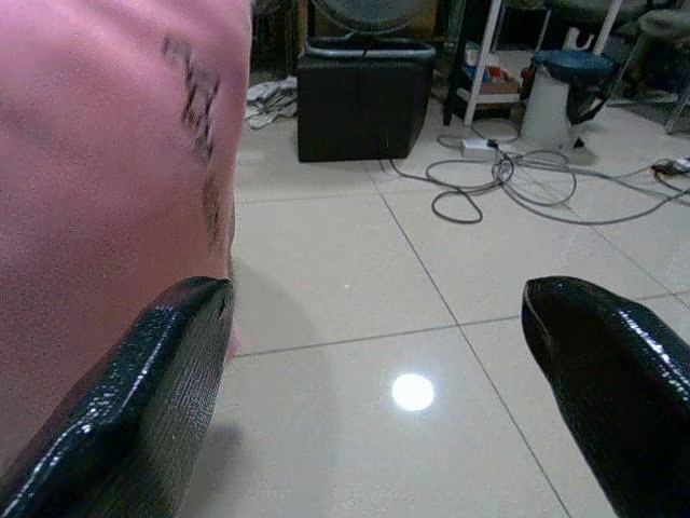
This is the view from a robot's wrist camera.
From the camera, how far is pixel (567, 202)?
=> around 128.6 cm
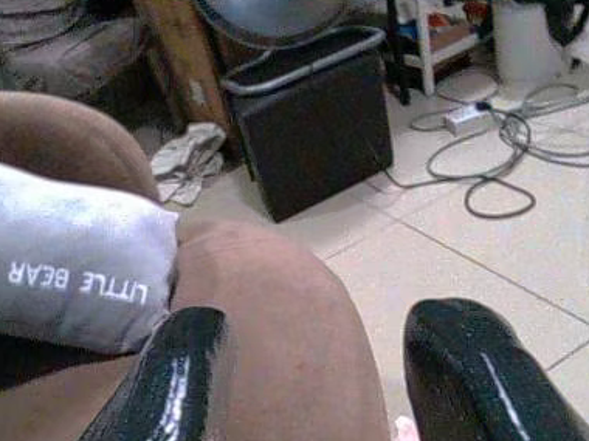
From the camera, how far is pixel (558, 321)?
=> around 112.2 cm
